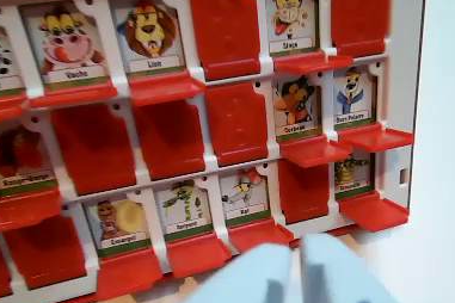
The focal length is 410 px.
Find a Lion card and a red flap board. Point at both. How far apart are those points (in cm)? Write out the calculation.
Lion card: at (146, 23), depth ≈ 16.7 cm
Red flap board: at (225, 22), depth ≈ 17.0 cm
Difference in the image plane ≈ 3.1 cm
Depth difference = 17.0 − 16.7 = 0.3 cm
Straight-line distance = √(difference in the image plane² + depth difference²) = √(3.1² + 0.3²) = 3.1 cm
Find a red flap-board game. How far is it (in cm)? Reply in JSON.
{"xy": [79, 147], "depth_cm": 17.2}
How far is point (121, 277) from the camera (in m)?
0.185
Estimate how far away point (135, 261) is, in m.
0.195
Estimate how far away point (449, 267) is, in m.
0.242
